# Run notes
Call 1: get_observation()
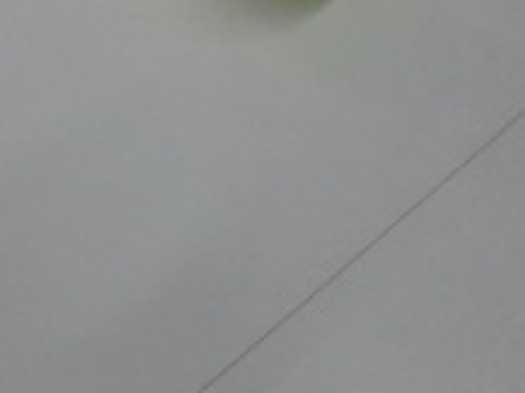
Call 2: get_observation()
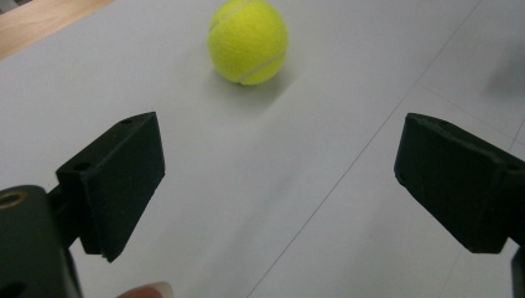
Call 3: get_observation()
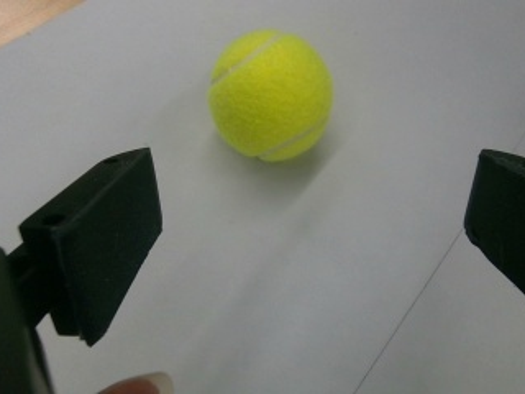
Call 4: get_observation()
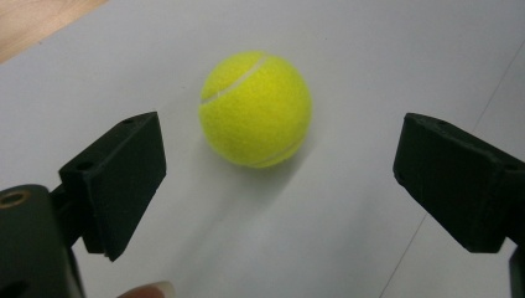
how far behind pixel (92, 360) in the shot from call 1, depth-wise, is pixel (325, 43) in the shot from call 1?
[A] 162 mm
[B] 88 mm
B

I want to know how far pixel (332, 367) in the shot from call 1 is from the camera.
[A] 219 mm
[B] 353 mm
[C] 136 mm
A

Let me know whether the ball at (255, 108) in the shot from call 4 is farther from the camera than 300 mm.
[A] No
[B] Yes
A

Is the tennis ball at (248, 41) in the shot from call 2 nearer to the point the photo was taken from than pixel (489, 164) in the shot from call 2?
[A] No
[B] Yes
A

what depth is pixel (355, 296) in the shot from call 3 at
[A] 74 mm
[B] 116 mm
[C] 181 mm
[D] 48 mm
C

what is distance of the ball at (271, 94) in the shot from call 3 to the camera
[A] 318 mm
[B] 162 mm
B

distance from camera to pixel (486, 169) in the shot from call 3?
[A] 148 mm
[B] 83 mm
B

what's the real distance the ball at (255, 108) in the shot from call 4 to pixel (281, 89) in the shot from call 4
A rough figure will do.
17 mm

